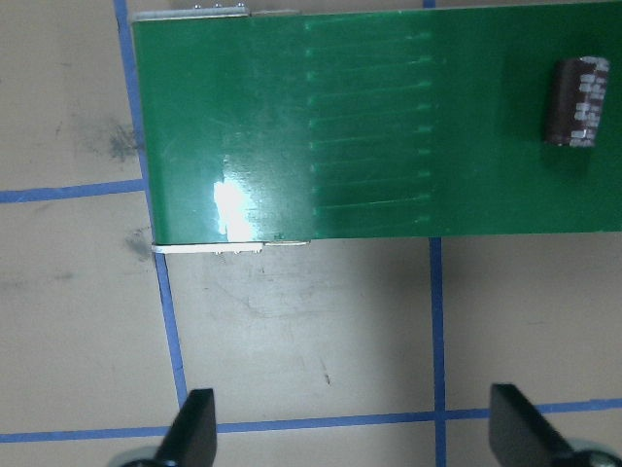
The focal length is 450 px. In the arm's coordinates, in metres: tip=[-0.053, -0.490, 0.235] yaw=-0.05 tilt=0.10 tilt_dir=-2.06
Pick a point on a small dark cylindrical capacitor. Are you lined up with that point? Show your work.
Small dark cylindrical capacitor: at (579, 82)
Going straight down, the gripper lands at: (339, 247)
Offset right in the image ≈ 0.155 m
Offset up in the image ≈ 0.127 m
Image right, in the arm's axes = (cos(yaw), sin(yaw)) = (cos(-0.05), sin(-0.05)) = (0.999, -0.050)
Image up, in the arm's axes = (-sin(yaw), cos(yaw)) = (0.050, 0.999)
Move = offset right × image right + offset up × image up = 0.155 × (0.999, -0.050) + 0.127 × (0.050, 0.999) = (0.161, 0.119) m
Goal = tip + move = (-0.053, -0.490) + (0.161, 0.119) = (0.108, -0.371) m
Length of the move = √(0.161² + 0.119²) = 0.200 m
Lined up (within 0.02 m)? 0.200 ≥ 0.02, so no
